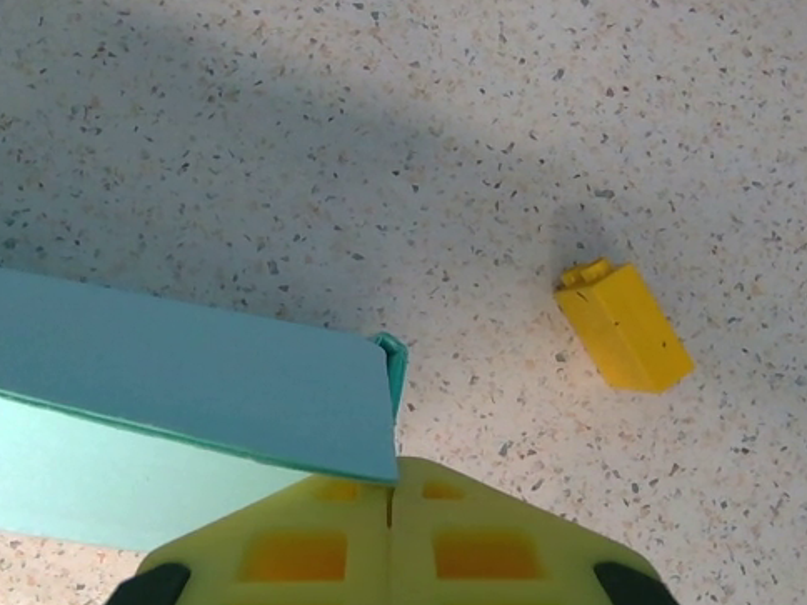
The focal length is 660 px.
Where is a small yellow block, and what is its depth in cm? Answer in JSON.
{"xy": [637, 352], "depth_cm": 19.6}
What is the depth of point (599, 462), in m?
0.22
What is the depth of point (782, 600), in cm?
22.4
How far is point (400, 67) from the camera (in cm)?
23.2
